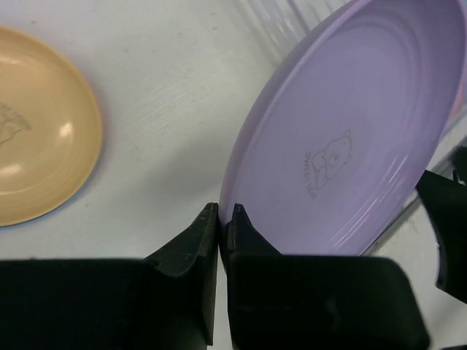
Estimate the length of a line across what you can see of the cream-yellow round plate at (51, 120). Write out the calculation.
Physical size ≈ 17.5 cm
Edges: (51, 49), (51, 210)
Apparent size = 210 - 49 = 161 px
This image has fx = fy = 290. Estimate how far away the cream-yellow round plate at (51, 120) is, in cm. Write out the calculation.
Distance from the camera = focal length · physical size / apparent size = 290 · 17.5 / 161 = 31.5 cm
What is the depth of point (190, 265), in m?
0.071
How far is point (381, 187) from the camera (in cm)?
23.3
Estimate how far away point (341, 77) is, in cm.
16.9
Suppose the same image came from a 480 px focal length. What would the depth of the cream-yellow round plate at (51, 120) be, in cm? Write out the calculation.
Distance from the camera = focal length · physical size / apparent size = 480 · 17.5 / 161 = 52.2 cm
